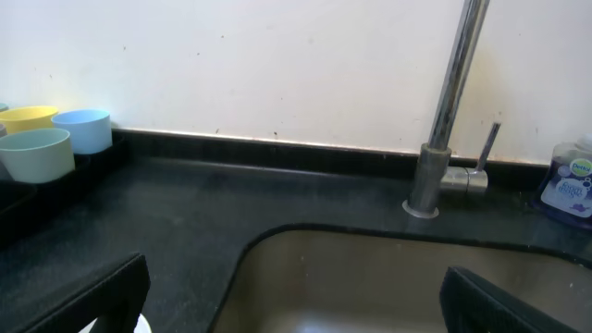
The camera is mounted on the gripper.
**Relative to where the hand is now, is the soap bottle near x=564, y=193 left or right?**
right

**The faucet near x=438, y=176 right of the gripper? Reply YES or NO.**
YES

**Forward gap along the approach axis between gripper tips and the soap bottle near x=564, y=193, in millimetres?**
259

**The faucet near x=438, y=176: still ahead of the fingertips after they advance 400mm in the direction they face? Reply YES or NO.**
NO

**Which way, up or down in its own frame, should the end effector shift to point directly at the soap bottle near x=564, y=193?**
down

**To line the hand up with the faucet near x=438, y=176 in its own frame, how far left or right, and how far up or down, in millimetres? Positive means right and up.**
(172, -106)

